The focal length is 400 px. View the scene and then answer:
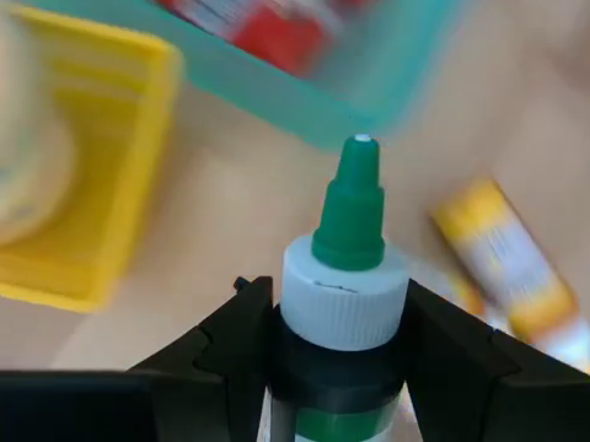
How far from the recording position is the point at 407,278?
0.268 feet

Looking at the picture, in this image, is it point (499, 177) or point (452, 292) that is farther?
point (499, 177)

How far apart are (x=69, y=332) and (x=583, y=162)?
0.301m

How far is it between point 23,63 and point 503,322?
22.6cm

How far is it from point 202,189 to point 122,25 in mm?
103

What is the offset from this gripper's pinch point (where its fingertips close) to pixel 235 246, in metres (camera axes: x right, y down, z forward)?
(-0.041, -0.007, 0.102)

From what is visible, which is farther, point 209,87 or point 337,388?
point 209,87

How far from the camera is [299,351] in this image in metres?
0.082

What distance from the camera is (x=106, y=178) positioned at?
0.681 ft

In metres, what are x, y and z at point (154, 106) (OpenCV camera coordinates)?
(-0.057, -0.046, 0.160)

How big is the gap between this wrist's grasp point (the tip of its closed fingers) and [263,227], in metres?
0.109

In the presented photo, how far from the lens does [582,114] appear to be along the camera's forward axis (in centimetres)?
24.0

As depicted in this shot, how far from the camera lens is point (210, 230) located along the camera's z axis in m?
0.212

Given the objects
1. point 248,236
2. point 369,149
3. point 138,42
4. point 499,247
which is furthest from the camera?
point 248,236

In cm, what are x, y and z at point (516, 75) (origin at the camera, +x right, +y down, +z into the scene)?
(13.5, -8.8, 24.1)

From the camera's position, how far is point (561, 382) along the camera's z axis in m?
0.051

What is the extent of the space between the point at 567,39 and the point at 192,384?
30.3 centimetres

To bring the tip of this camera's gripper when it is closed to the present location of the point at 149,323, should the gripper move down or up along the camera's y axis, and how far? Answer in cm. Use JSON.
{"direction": "down", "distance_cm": 3.2}

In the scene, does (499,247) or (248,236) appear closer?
(499,247)

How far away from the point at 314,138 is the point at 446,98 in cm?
8.4

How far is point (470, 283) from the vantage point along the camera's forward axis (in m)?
0.213

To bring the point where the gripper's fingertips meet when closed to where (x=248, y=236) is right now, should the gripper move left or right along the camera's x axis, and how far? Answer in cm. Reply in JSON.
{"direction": "left", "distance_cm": 3.4}

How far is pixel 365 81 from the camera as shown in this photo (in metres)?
0.230

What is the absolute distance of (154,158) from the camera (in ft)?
0.526

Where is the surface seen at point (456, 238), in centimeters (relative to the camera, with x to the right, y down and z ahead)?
(8.0, 0.9, 19.8)

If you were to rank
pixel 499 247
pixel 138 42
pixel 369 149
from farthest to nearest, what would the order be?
pixel 499 247, pixel 138 42, pixel 369 149

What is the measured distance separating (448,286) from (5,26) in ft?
0.654
